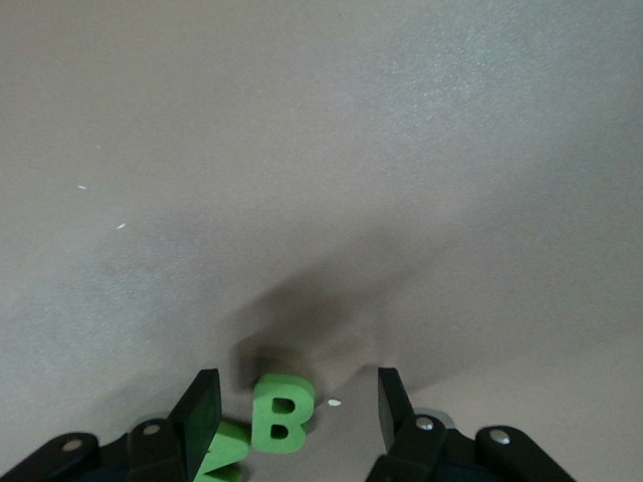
1. What's the lateral misalignment of the small green letter located at <284, 397> relative to the jaws?
In the left-right direction, the small green letter located at <284, 397> is displaced from the claw by 0.5 centimetres left.
